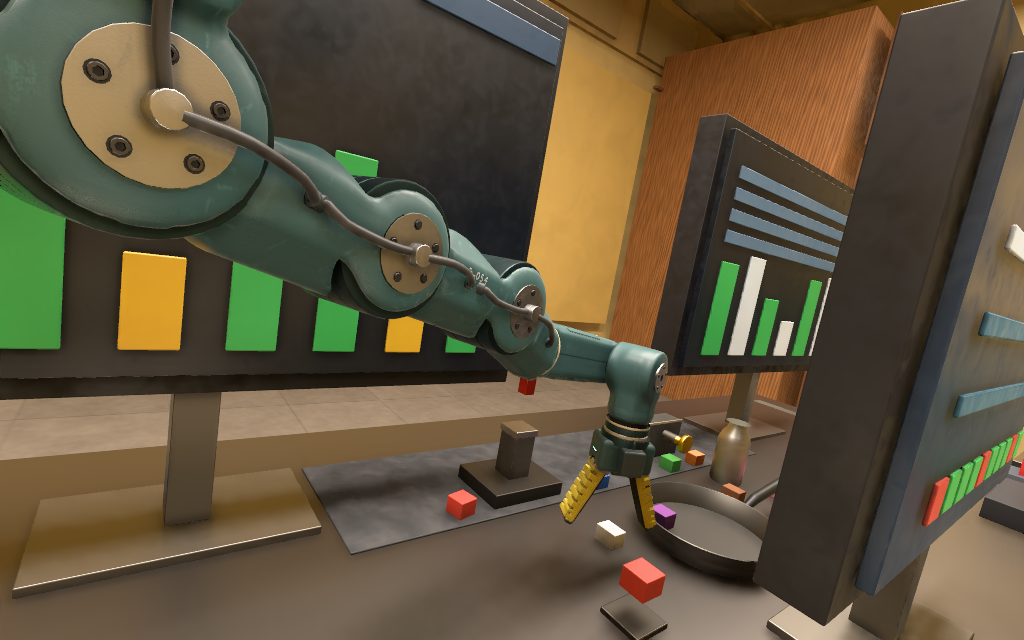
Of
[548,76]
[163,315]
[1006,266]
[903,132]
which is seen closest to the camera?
[903,132]

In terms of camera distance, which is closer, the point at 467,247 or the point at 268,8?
the point at 467,247

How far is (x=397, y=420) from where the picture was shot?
307.5 centimetres

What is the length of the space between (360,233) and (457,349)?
503mm

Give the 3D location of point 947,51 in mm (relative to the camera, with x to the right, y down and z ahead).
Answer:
(311, -192, 349)

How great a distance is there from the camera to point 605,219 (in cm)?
505.6

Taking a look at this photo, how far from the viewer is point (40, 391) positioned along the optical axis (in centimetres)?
50.7

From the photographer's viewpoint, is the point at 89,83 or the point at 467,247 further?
the point at 467,247

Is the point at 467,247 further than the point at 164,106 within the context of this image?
Yes

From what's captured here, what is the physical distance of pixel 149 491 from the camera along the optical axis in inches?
26.72

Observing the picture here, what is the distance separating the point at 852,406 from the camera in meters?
0.384

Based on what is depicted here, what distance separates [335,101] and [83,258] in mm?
316

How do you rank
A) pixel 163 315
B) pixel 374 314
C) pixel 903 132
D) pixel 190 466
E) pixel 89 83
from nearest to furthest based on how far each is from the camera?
pixel 89 83, pixel 374 314, pixel 903 132, pixel 163 315, pixel 190 466

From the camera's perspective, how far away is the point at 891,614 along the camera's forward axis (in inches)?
24.61

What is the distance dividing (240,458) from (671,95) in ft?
17.394

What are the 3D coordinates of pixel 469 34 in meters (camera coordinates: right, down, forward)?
(-0.059, -0.399, 0.683)

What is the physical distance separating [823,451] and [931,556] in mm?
805

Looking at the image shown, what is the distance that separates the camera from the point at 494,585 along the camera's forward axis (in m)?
0.627

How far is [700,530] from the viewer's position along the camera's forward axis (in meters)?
0.847

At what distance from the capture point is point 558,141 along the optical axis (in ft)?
14.695

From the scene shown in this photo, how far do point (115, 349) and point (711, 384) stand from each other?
460.8cm

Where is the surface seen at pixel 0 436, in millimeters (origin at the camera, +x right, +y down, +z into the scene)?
(-2227, 507, 2125)

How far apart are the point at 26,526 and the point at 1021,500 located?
1.889 metres
